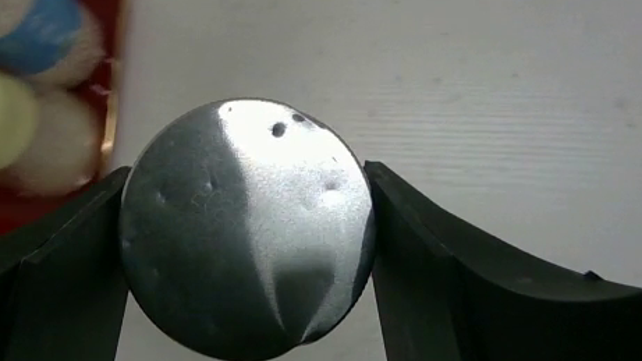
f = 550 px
1. Distance of the silver cap at pixel (247, 227) from the lens in mm? Tell me briefly.
The estimated depth of the silver cap at pixel (247, 227) from the camera is 108 mm.
2. Is the silver cap at pixel (247, 227) more than 100 mm in width? Write 1 for yes and 0 for no.
0
